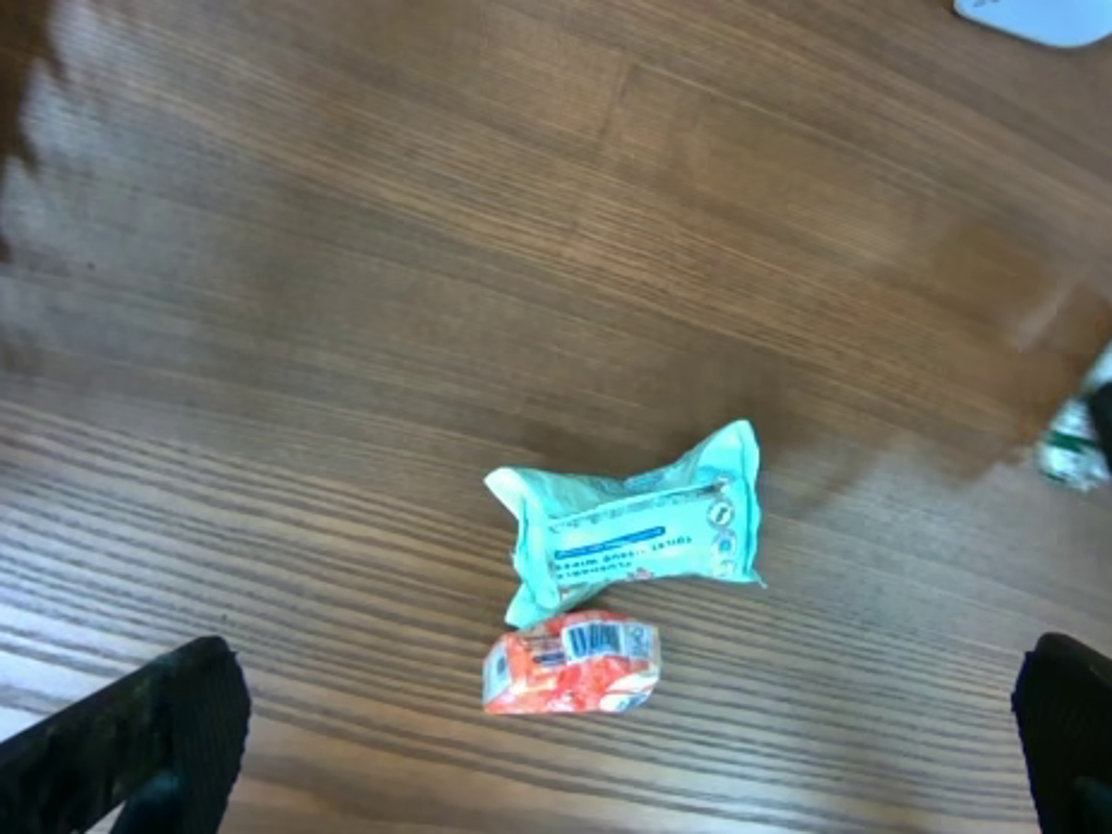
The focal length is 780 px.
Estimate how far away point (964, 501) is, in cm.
43.2
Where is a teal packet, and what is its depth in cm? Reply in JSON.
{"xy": [664, 522], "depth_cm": 33.6}
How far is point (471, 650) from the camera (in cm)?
36.4
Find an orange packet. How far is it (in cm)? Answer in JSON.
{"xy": [577, 664], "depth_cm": 33.0}
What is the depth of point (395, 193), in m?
0.33
